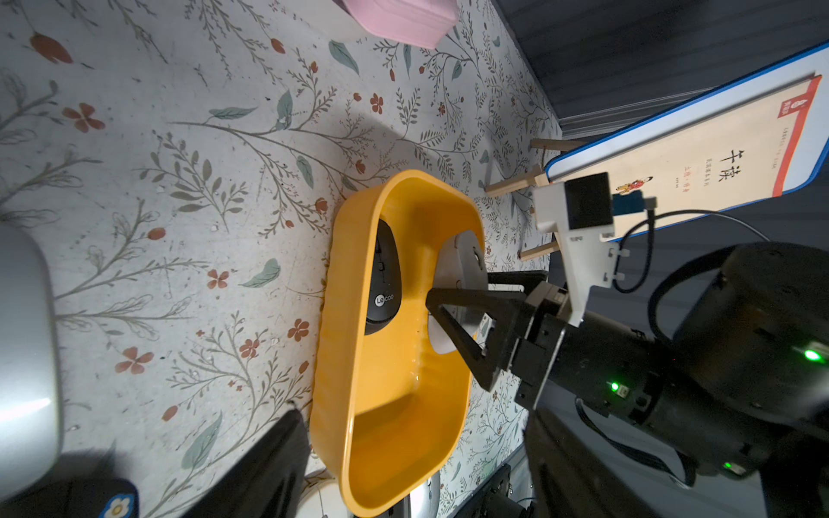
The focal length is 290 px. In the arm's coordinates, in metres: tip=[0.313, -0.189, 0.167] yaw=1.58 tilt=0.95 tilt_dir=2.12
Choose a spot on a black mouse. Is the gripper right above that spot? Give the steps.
Black mouse: pixel (387, 286)
Spot straight below the gripper: (237, 336)
Offset right in the picture ≈ 0.103 m
Offset up in the picture ≈ 0.023 m
Picture right, in the arm's axes = (cos(yaw), sin(yaw)) = (cos(1.58), sin(1.58)) = (-0.009, 1.000)
Picture up, in the arm's axes = (-sin(yaw), cos(yaw)) = (-1.000, -0.009)
Move = offset right × picture right + offset up × picture up = 0.103 × (-0.009, 1.000) + 0.023 × (-1.000, -0.009) = (-0.024, 0.103) m
Target = tip + move = (0.313, -0.189) + (-0.024, 0.103) = (0.289, -0.086) m
Length of the move = √((-0.024)² + 0.103²) = 0.106 m
Lined up (within 0.02 m)? 0.106 ≥ 0.02, so no
